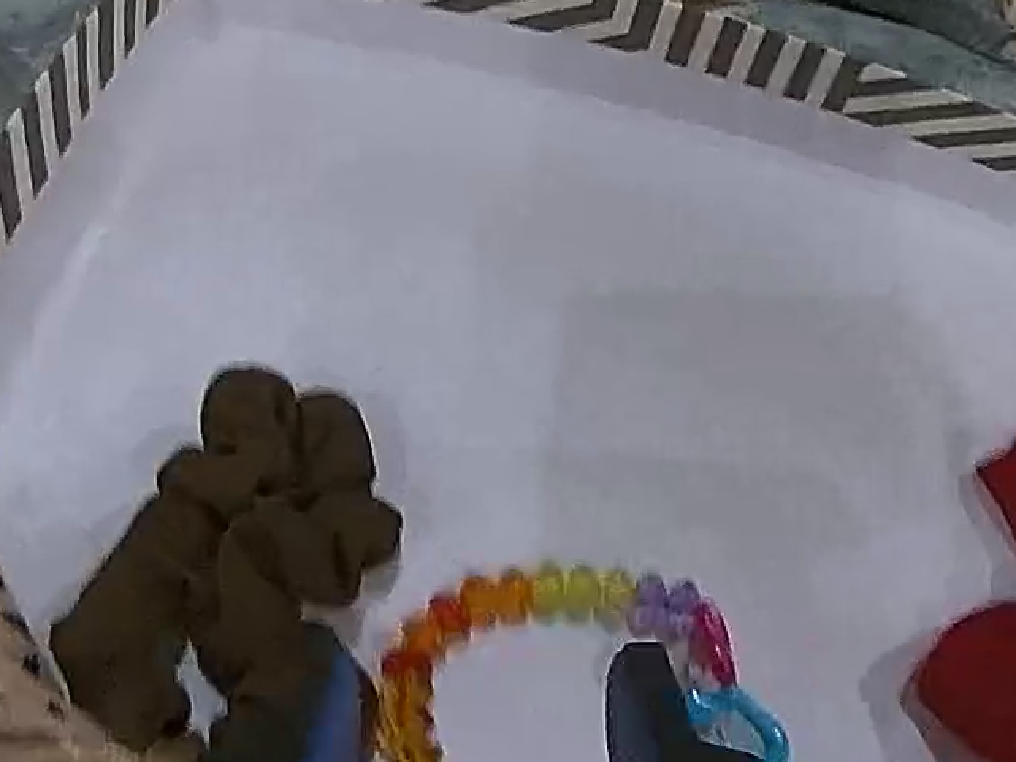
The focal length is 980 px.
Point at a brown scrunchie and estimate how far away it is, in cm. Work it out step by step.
Pixel: (260, 520)
Opposite edges: (142, 510), (308, 617)
Size in the image = √((308 − 142)² + (617 − 510)²) = 197 px
Real size ≈ 3.5 cm
Distance = focal length × real size / size in the image = 980 × 3.5 / 197 = 17.4 cm
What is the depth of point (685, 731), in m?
0.104
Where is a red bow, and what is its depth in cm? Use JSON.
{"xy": [1000, 677], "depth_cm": 17.1}
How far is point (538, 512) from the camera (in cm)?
19.1
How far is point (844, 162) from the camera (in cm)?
24.9
